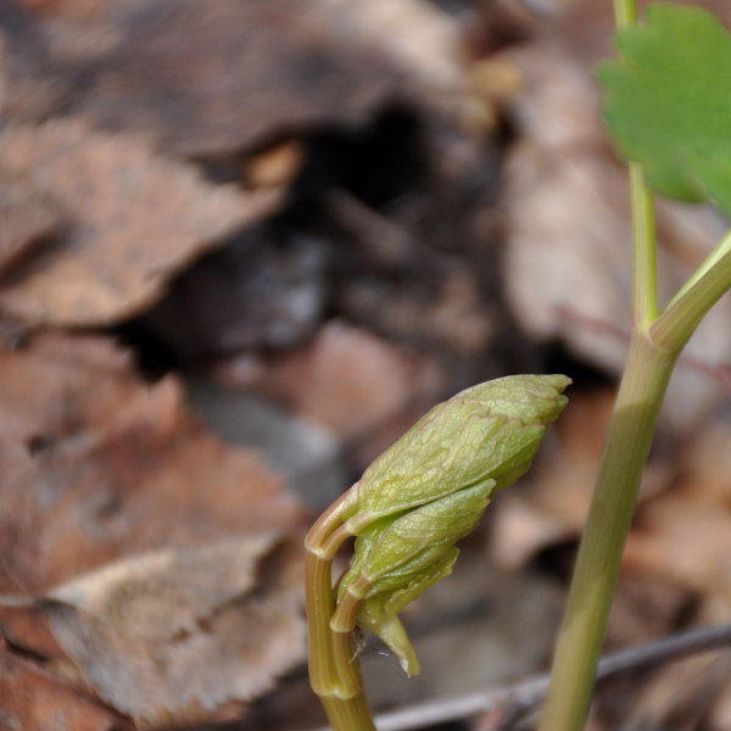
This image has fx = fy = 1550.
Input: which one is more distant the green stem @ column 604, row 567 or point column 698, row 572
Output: Point column 698, row 572.
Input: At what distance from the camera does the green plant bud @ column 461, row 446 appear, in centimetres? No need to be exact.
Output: 17cm from the camera.
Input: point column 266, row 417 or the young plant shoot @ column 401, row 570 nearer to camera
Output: The young plant shoot @ column 401, row 570, by the look of it.
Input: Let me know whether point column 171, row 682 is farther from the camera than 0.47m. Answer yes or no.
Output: No
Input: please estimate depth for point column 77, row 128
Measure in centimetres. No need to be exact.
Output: Approximately 32cm.
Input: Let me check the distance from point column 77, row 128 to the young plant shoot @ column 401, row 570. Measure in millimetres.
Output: It's about 180mm.
